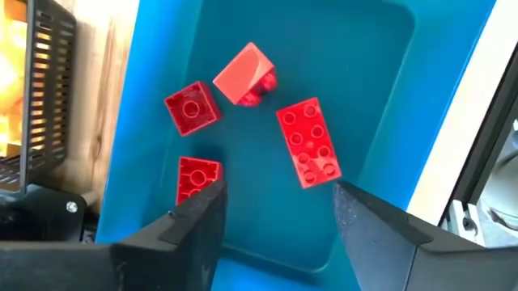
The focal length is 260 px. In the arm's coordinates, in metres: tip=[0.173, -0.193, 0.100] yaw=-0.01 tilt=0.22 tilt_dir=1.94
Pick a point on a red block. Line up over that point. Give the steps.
Red block: pixel (301, 117)
Spot straight below the gripper: (284, 150)
Offset right in the image ≈ 0.012 m
Offset up in the image ≈ 0.029 m
Image right, in the arm's axes = (cos(yaw), sin(yaw)) = (cos(-0.01), sin(-0.01)) = (1.000, -0.010)
Image up, in the arm's axes = (-sin(yaw), cos(yaw)) = (0.010, 1.000)
Move = offset right · image right + offset up · image up = 0.012 · (1.000, -0.010) + 0.029 · (0.010, 1.000) = (0.012, 0.029) m
Goal = tip + move = (0.173, -0.193) + (0.012, 0.029) = (0.185, -0.164) m
Length of the move = √(0.012² + 0.029²) = 0.031 m
Lined up before the move (within 0.02 m)? 0.031 ≥ 0.02, so no
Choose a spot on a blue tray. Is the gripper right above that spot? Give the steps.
Blue tray: pixel (371, 55)
Spot straight below the gripper: (284, 150)
Offset right in the image ≈ 0.067 m
Offset up in the image ≈ 0.077 m
Image right, in the arm's axes = (cos(yaw), sin(yaw)) = (cos(-0.01), sin(-0.01)) = (1.000, -0.010)
Image up, in the arm's axes = (-sin(yaw), cos(yaw)) = (0.010, 1.000)
Move = offset right · image right + offset up · image up = 0.067 · (1.000, -0.010) + 0.077 · (0.010, 1.000) = (0.068, 0.076) m
Goal = tip + move = (0.173, -0.193) + (0.068, 0.076) = (0.241, -0.117) m
Length of the move = √(0.068² + 0.076²) = 0.102 m
Lined up (within 0.02 m)? 0.102 ≥ 0.02, so no
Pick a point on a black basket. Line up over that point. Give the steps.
Black basket: pixel (51, 21)
Spot straight below the gripper: (284, 150)
Offset right in the image ≈ -0.169 m
Offset up in the image ≈ 0.098 m
Image right, in the arm's axes = (cos(yaw), sin(yaw)) = (cos(-0.01), sin(-0.01)) = (1.000, -0.010)
Image up, in the arm's axes = (-sin(yaw), cos(yaw)) = (0.010, 1.000)
Move = offset right · image right + offset up · image up = -0.169 · (1.000, -0.010) + 0.098 · (0.010, 1.000) = (-0.168, 0.100) m
Goal = tip + move = (0.173, -0.193) + (-0.168, 0.100) = (0.005, -0.093) m
Length of the move = √((-0.168)² + 0.100²) = 0.196 m
Lined up before the move (within 0.02 m)? 0.196 ≥ 0.02, so no
